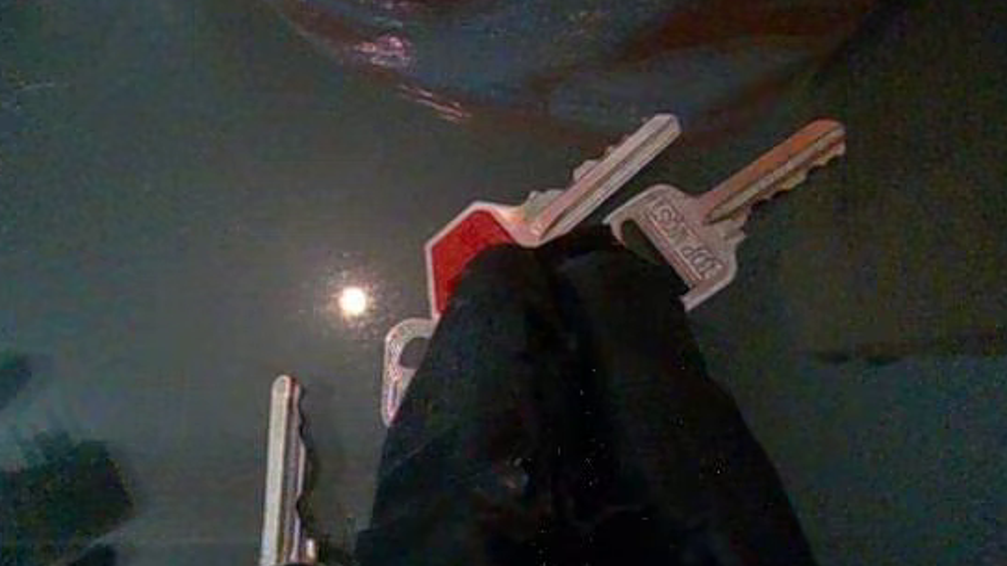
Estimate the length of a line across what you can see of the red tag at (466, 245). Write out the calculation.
True size ~ 1.5 cm
Opposite edges: (428, 283), (496, 217)
Size in the image = sqrt((496 - 428)**2 + (283 - 217)**2) = 95 px
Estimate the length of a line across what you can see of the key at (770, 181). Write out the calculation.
True size ~ 3.3 cm
Opposite edges: (661, 254), (843, 133)
Size in the image = sqrt((843 - 661)**2 + (254 - 133)**2) = 219 px
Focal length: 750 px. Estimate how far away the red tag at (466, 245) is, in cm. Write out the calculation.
Distance from the camera = focal length * true size / size in the image = 750 * 1.5 / 95 = 11.8 cm
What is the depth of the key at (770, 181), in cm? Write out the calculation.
Distance from the camera = focal length * true size / size in the image = 750 * 3.3 / 219 = 11.3 cm
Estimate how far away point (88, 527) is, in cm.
12.4
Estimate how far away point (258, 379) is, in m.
0.123
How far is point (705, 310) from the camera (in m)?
0.118
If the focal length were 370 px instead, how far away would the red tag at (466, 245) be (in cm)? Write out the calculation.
Distance from the camera = focal length * true size / size in the image = 370 * 1.5 / 95 = 5.8 cm
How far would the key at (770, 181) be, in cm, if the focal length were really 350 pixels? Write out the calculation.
Distance from the camera = focal length * true size / size in the image = 350 * 3.3 / 219 = 5.3 cm
